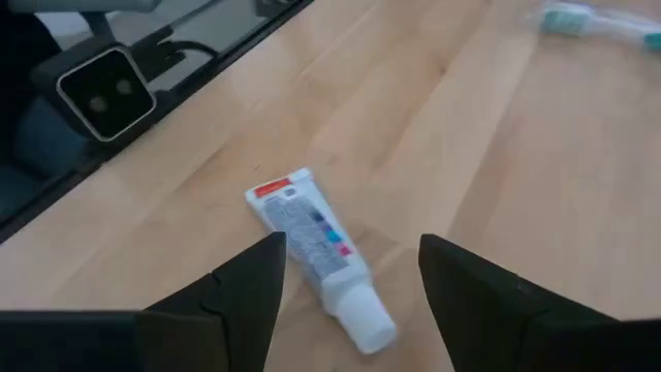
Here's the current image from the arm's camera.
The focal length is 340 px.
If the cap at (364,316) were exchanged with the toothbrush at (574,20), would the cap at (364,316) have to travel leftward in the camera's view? no
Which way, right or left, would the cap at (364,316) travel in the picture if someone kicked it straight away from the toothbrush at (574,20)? left
